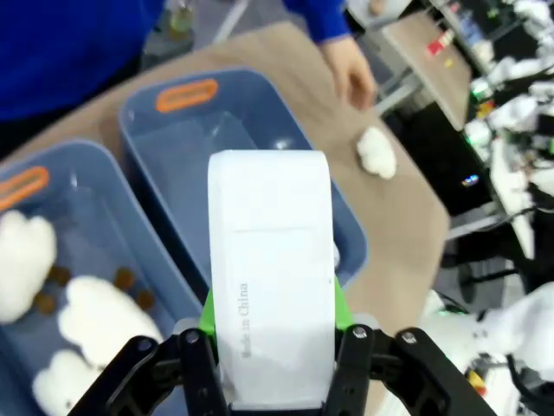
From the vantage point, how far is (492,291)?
231.2cm

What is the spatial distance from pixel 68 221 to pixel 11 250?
0.265 feet

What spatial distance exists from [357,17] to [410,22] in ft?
1.07

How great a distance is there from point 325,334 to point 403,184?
1.877 feet

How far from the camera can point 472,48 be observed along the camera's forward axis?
261.4 centimetres

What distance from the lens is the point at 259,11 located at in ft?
6.09

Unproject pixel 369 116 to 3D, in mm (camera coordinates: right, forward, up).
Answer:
(199, 635, 206)

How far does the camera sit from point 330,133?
21.44 inches

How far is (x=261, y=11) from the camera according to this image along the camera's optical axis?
1877mm

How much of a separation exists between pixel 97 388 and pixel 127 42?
46.2cm

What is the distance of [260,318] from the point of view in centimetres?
11.0

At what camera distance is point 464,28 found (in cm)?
277.7

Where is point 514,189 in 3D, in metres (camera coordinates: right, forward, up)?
(1.372, 1.442, 0.134)

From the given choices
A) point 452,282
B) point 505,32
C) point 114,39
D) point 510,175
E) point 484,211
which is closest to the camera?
point 114,39

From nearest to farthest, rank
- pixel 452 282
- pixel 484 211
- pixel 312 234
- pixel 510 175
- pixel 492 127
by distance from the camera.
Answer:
pixel 312 234, pixel 492 127, pixel 510 175, pixel 452 282, pixel 484 211

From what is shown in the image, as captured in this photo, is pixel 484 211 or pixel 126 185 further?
pixel 484 211

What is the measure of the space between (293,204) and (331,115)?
493 mm

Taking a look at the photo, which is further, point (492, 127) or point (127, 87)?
point (492, 127)

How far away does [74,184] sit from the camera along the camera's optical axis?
292 millimetres

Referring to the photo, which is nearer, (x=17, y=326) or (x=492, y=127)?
(x=17, y=326)

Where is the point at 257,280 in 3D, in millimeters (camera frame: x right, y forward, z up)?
(-7, 111, -24)

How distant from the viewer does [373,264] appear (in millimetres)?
494

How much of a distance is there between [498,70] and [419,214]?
6.240 feet
